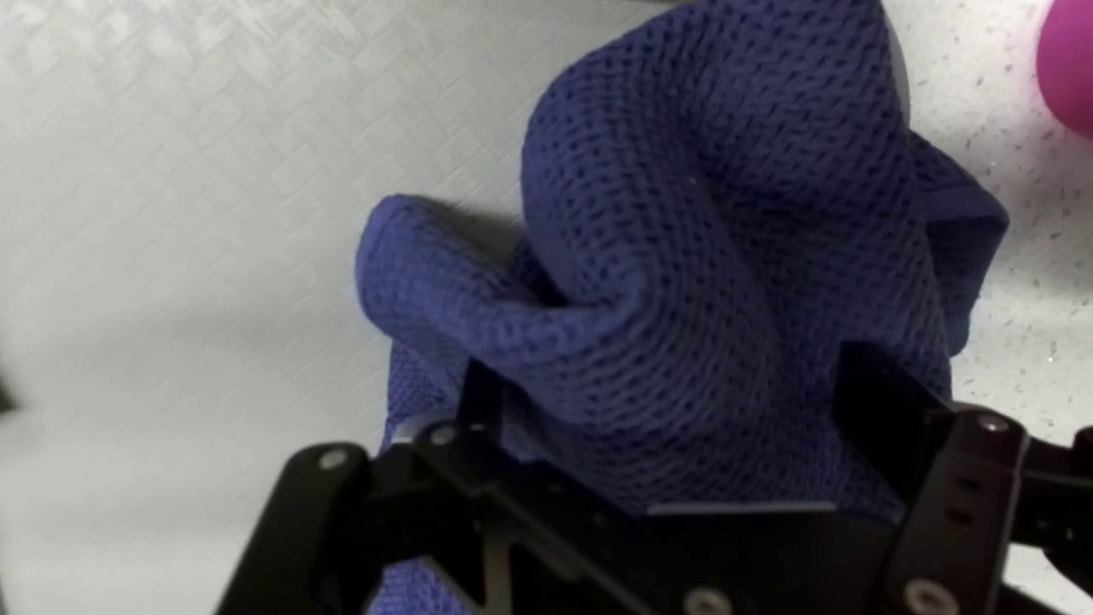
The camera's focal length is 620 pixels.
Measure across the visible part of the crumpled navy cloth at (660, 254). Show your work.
True span ≈ 17.2 cm
Endpoints: (358, 246), (989, 263)
Span in the image = √((989 - 358)² + (263 - 246)²) = 631 px
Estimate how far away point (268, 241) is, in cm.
19.2
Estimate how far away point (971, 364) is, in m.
0.211
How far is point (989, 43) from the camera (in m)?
0.175
